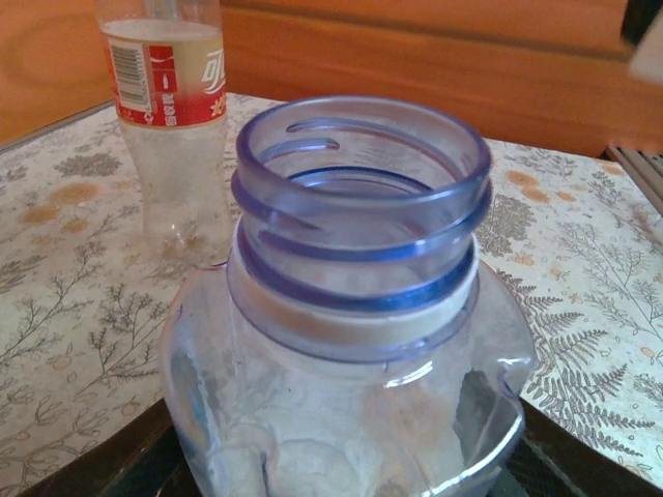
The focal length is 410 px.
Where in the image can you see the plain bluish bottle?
(361, 238)

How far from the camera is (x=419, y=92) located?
62.8 cm

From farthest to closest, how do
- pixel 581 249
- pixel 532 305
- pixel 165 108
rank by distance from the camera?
pixel 581 249 → pixel 532 305 → pixel 165 108

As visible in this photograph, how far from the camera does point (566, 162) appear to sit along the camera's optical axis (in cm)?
55.4

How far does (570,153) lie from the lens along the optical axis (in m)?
0.631

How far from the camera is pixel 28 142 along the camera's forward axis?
0.448m

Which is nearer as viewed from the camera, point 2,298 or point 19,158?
point 2,298

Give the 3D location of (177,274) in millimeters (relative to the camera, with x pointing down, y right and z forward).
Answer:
(20, -114, 298)

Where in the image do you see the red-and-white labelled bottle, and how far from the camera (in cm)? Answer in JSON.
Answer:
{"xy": [166, 124], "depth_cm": 21.9}

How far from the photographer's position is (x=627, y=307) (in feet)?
1.045

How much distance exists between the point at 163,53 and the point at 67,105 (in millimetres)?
456

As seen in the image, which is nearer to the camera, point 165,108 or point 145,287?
point 165,108

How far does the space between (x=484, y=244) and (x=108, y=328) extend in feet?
1.011

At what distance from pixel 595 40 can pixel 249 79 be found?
1.703 feet

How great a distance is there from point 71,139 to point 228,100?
0.767 ft

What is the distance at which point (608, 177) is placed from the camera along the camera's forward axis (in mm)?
526

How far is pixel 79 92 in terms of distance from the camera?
56.0 centimetres

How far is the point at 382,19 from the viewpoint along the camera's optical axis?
0.588 m

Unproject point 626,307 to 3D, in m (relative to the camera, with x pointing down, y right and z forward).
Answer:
(0.047, 0.234, 0.318)
